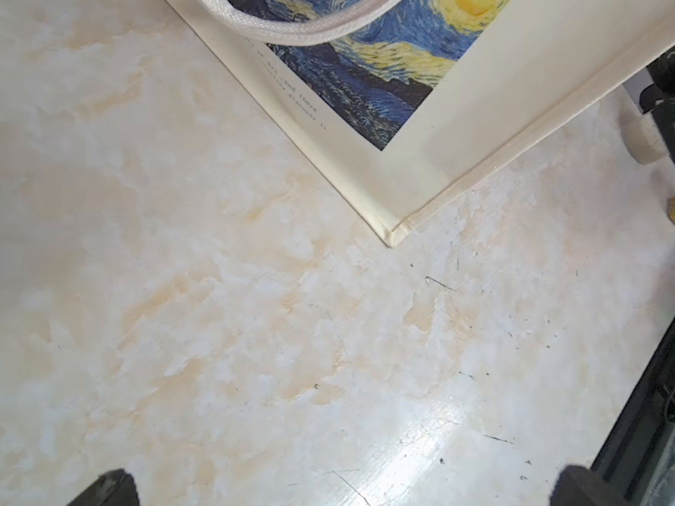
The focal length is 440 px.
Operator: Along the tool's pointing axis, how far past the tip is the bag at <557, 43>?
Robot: approx. 187 millimetres
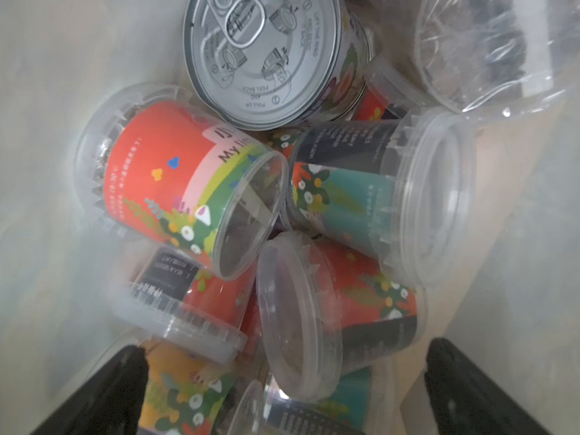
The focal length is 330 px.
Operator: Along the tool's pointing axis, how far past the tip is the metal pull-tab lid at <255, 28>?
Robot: approx. 96 millimetres
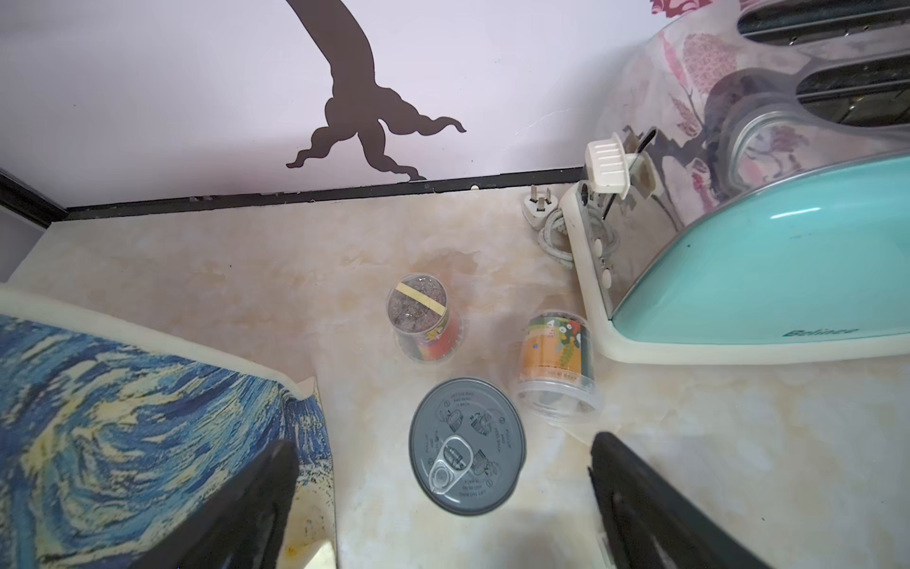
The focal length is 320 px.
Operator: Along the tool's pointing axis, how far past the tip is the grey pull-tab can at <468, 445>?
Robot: approx. 73 millimetres
